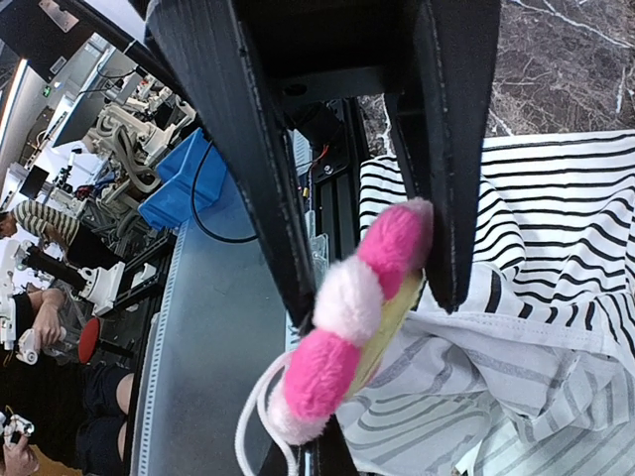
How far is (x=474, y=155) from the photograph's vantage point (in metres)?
0.062

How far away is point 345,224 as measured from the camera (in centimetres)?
44.4

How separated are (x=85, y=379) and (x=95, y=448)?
0.798 ft

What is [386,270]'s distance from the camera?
0.217 feet

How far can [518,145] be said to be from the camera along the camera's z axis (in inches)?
12.59

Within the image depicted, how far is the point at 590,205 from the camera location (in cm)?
24.2

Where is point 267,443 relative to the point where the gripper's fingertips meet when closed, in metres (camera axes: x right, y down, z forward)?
(-0.049, 0.193, 0.261)

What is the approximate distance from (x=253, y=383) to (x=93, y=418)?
668 mm

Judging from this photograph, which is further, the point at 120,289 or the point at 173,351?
the point at 120,289

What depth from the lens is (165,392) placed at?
1.768 feet

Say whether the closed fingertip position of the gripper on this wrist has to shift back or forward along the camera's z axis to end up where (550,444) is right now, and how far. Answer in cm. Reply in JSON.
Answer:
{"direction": "forward", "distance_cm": 9.1}

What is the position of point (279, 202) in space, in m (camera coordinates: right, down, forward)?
(-0.006, -0.008, 0.071)

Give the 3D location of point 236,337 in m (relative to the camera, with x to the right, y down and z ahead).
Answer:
(-0.106, 0.146, 0.480)

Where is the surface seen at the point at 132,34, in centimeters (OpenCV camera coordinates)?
(-36.8, -42.8, 55.6)

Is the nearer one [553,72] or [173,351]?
[553,72]

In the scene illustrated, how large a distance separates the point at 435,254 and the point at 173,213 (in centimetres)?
78.2

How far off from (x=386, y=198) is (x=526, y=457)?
1.018 ft

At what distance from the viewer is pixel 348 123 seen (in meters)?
0.539

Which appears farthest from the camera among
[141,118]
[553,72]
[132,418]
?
[141,118]

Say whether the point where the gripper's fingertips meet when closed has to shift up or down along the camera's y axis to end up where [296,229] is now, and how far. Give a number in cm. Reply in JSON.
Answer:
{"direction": "up", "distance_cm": 5.4}

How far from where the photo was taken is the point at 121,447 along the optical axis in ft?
2.019

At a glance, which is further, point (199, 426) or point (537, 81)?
point (199, 426)

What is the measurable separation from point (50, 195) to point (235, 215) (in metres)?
2.915

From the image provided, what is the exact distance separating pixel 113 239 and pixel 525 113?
3.552 metres

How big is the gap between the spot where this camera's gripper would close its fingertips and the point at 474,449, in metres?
0.224

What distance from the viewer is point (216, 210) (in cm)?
70.9

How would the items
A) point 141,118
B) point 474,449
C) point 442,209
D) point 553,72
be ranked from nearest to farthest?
point 442,209 < point 474,449 < point 553,72 < point 141,118
